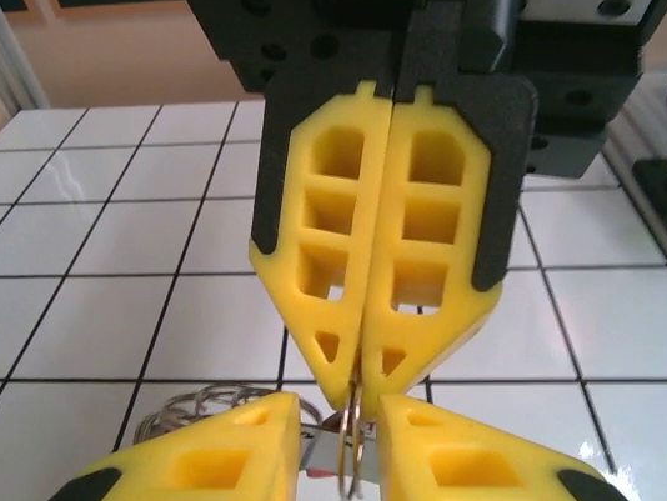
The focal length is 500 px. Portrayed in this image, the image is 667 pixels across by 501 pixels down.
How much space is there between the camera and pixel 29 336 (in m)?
0.382

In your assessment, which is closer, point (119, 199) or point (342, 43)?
point (342, 43)

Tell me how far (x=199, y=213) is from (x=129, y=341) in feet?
0.487

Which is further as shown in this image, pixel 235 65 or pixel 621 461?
pixel 621 461

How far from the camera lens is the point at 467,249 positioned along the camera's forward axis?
0.094 meters

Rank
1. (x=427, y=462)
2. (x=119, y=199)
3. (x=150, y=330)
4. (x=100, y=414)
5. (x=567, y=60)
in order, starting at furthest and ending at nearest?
(x=119, y=199) → (x=150, y=330) → (x=100, y=414) → (x=567, y=60) → (x=427, y=462)

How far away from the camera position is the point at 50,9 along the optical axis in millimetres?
608

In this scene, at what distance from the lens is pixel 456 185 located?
0.104m

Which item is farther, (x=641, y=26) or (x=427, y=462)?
(x=641, y=26)

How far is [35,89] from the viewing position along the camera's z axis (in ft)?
2.219

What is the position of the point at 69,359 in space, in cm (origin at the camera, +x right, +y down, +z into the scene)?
(-19.6, 8.0, 36.5)

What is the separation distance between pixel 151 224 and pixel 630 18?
0.433 meters

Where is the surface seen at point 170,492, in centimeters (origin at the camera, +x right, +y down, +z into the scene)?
(-2.0, 3.0, 6.1)

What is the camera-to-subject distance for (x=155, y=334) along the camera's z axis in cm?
37.6

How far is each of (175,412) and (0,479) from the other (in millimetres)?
109

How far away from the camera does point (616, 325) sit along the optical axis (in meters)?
0.354

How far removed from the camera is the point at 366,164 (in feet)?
0.318

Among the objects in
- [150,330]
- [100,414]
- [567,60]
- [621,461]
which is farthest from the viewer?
[150,330]

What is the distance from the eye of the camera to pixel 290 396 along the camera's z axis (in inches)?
3.49

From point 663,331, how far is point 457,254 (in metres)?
0.333

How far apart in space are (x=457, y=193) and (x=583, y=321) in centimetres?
31.3

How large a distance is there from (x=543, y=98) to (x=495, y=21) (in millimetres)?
37

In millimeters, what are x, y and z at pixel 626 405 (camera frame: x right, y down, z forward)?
(185, 98, 313)
